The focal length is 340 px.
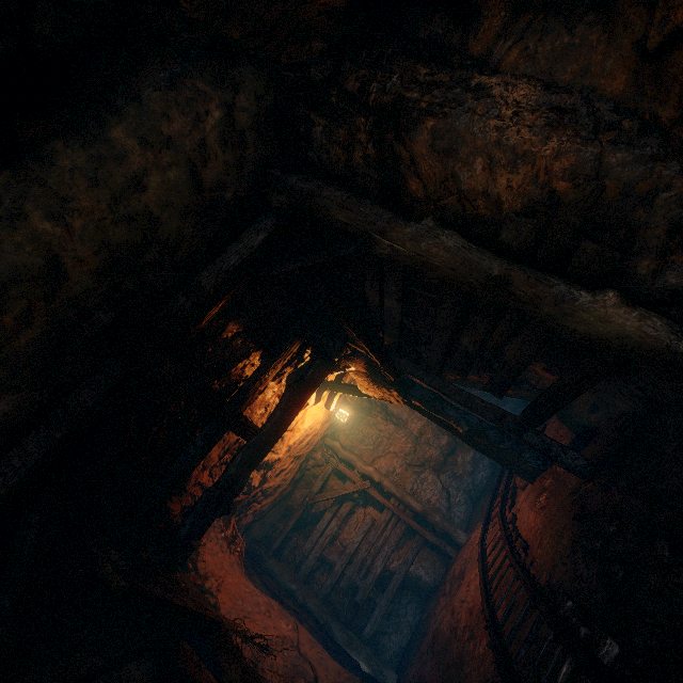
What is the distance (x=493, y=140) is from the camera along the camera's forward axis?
8.21 ft

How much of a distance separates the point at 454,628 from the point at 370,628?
376 cm

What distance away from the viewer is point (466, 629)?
5246 millimetres

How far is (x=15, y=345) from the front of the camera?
254 cm

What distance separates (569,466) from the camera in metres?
4.19

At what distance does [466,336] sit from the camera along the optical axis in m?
3.77

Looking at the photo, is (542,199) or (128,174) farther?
(128,174)

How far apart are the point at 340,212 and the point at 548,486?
5245mm

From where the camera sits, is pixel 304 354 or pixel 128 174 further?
pixel 304 354

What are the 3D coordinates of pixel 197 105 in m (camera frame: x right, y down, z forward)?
(-1.25, -2.05, 2.96)

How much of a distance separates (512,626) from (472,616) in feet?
6.32

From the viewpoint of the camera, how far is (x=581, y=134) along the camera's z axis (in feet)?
7.55

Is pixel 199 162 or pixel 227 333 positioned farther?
pixel 227 333

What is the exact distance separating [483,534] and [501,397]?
4.07m

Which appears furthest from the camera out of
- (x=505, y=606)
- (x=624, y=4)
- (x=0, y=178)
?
(x=505, y=606)

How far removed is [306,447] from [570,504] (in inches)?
251

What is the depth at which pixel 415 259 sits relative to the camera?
9.31 feet

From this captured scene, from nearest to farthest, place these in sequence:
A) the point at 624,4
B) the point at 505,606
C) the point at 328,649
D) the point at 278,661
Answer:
the point at 624,4
the point at 505,606
the point at 278,661
the point at 328,649

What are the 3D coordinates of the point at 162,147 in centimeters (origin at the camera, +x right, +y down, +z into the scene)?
(-149, -162, 286)

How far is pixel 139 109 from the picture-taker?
9.08 feet

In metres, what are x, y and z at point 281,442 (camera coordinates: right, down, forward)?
(-1.29, 2.16, 7.33)

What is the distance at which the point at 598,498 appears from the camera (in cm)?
354

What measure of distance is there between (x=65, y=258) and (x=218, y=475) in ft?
14.3
